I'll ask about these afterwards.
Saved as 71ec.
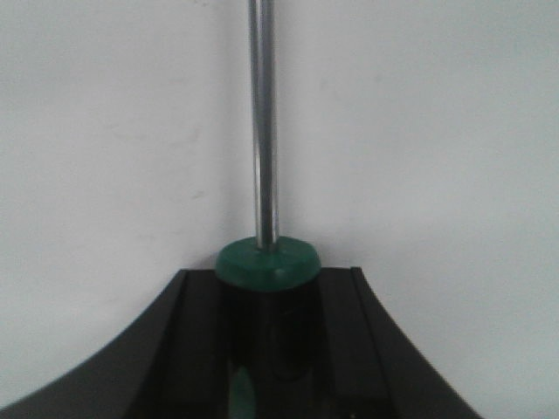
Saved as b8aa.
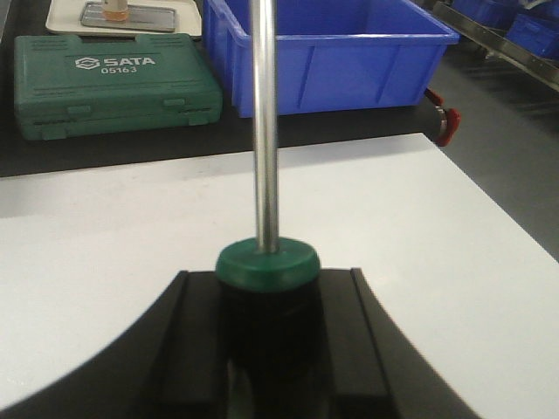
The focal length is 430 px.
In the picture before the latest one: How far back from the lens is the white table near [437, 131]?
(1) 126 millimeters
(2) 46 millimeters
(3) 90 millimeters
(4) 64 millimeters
1
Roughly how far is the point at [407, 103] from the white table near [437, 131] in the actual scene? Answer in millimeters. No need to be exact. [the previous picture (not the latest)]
12 millimeters
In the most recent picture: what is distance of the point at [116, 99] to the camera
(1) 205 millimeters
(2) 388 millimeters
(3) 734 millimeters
3
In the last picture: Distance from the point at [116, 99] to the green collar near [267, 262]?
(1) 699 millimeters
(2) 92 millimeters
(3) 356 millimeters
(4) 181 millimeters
1
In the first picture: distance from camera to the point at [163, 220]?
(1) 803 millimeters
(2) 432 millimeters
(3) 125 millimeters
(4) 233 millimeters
3
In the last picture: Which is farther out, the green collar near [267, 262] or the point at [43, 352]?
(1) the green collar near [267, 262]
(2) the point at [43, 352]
2
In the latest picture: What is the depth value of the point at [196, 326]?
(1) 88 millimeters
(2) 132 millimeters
1
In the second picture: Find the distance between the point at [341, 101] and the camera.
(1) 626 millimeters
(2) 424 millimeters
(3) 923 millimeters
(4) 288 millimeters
3
